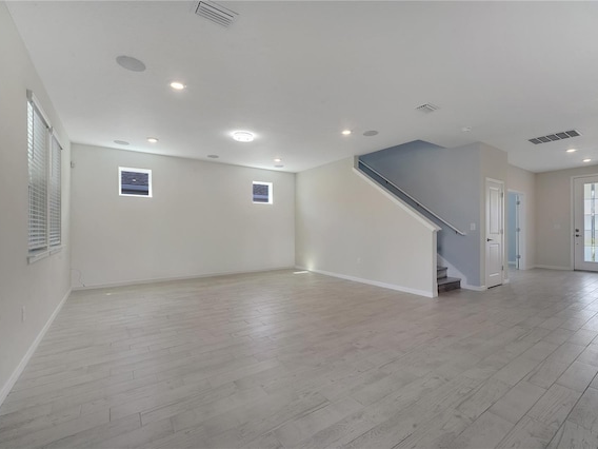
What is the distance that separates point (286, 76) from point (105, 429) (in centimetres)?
325

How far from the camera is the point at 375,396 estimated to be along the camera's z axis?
1.99 meters

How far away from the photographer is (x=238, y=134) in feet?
15.6

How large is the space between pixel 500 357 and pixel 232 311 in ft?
10.6

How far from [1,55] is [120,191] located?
4.15 metres

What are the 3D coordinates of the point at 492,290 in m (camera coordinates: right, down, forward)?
(3.70, 1.26, 5.24)

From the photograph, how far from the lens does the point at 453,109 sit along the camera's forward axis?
12.2 ft

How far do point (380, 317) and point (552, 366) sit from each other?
1.74 m

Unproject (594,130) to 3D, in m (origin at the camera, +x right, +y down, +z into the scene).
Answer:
(4.90, -1.56, 4.51)

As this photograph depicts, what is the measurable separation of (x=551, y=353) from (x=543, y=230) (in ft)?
23.9

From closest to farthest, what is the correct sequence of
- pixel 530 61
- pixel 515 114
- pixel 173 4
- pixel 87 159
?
pixel 173 4, pixel 530 61, pixel 515 114, pixel 87 159

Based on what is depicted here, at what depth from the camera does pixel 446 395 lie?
199 cm

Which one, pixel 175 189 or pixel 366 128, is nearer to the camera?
pixel 366 128

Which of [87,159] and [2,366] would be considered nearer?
[2,366]

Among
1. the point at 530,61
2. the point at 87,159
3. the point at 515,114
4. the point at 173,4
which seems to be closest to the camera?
the point at 173,4

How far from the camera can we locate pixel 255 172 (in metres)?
7.66

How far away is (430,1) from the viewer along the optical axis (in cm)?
197

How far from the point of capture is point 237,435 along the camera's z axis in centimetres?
163

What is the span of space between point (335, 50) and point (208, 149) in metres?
3.91

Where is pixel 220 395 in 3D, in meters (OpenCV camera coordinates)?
(-0.57, 1.25, 2.04)

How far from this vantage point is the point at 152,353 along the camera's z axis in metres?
2.74

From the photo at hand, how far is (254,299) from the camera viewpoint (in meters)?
4.70

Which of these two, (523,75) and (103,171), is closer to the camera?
(523,75)
